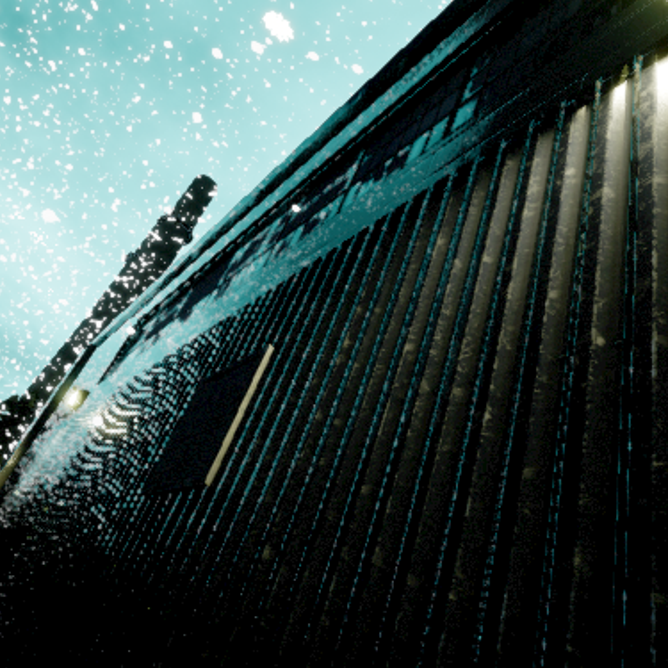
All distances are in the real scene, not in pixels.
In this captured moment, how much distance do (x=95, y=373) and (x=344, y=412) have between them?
8.90 m

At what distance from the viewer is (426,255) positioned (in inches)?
113

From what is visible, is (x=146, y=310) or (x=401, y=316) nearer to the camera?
(x=401, y=316)

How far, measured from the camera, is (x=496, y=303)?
2.22 m

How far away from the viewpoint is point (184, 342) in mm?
5900

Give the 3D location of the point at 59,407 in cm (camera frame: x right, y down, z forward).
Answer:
(-581, 155, 1145)

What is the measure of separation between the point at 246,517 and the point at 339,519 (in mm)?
691

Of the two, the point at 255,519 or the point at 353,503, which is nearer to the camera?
the point at 353,503

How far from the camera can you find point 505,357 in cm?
200

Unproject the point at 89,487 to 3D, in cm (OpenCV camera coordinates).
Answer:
(-235, 147, 527)

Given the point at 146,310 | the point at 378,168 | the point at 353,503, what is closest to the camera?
the point at 353,503

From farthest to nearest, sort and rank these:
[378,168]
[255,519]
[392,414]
[378,168] → [255,519] → [392,414]

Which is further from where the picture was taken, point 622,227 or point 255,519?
point 255,519

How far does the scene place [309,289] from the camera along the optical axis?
390cm

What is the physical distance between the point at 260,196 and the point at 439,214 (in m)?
4.77

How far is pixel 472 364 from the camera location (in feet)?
6.90

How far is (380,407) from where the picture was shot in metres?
2.38

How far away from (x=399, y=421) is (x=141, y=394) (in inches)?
175

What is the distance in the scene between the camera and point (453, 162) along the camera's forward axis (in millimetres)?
3331

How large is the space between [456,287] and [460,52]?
310cm

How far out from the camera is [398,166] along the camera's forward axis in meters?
4.52

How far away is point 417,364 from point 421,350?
0.24 ft

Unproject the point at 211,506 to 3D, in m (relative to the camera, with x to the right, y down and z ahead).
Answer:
(-0.66, 0.92, 3.00)
